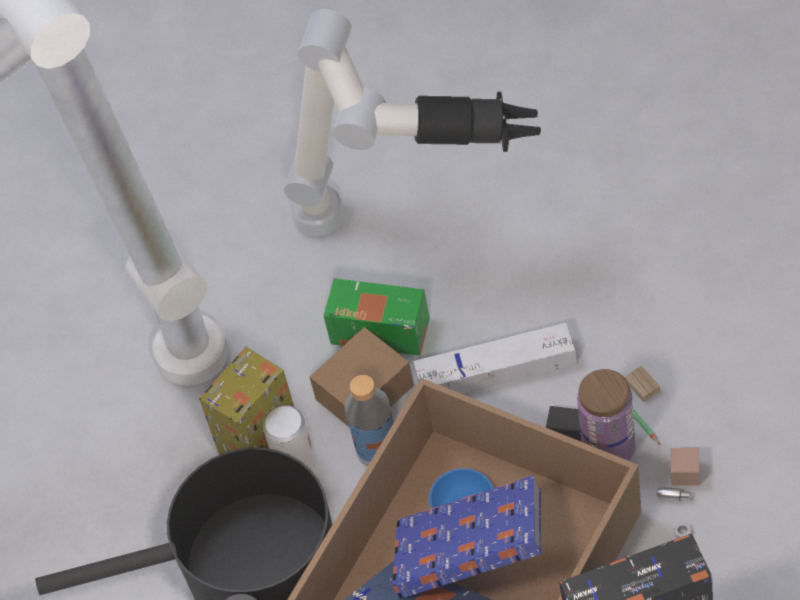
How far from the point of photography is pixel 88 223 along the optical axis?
3.429 m

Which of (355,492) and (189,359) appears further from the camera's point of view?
(189,359)

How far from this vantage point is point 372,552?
3.093 metres

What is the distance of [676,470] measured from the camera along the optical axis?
10.073ft

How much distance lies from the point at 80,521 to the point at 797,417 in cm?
92.7

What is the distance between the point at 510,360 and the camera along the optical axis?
10.444 ft

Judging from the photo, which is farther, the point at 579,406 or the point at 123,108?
the point at 123,108

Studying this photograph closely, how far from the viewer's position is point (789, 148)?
336.3 cm

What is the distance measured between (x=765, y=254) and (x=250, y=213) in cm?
70.8

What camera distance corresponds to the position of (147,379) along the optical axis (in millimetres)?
3277

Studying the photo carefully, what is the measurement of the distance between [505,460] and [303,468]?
0.270m

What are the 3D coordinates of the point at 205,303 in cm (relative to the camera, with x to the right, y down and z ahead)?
(-26.3, 0.5, 333.3)

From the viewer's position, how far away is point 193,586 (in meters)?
3.013

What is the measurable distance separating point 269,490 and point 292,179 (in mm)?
428

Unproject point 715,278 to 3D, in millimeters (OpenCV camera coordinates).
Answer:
(418, -28, 3262)

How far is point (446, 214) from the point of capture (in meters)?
3.368

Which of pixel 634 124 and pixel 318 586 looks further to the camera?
pixel 634 124
